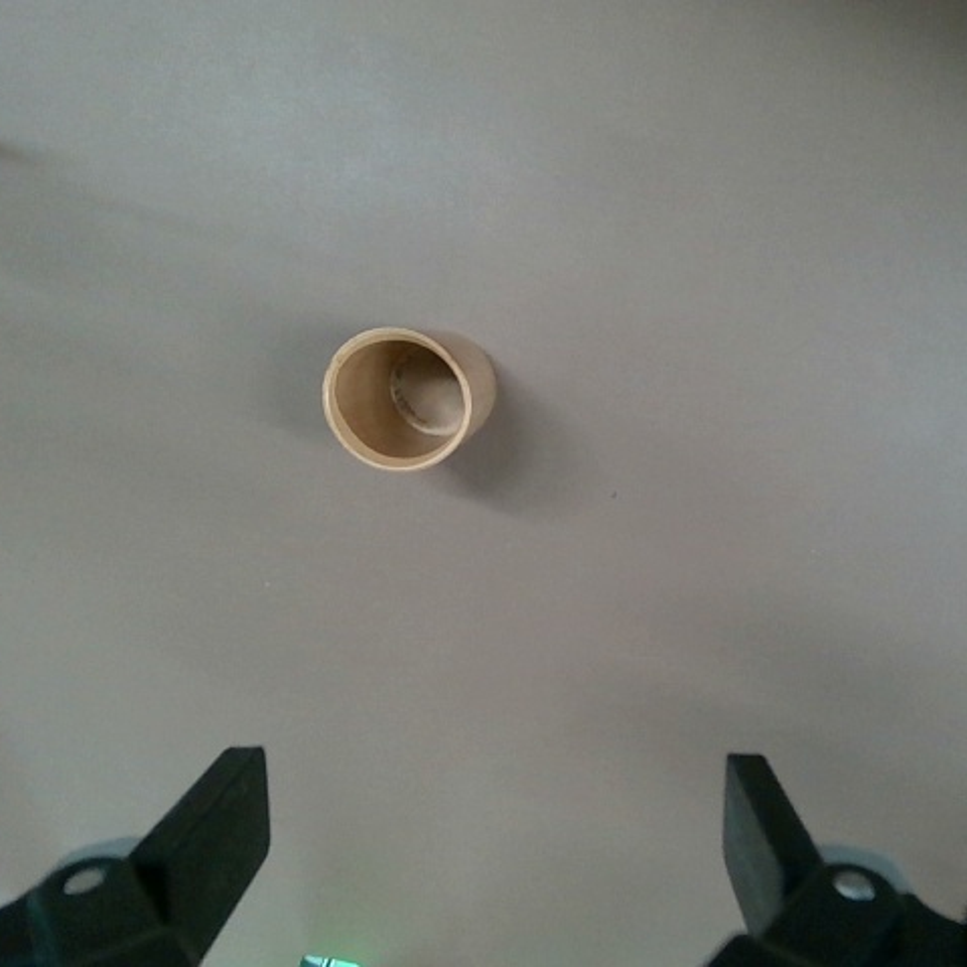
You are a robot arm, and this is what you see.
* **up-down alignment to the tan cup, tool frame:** Up 8.0 centimetres
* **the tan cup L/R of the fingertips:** Left
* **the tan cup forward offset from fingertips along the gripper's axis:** 39.0 centimetres
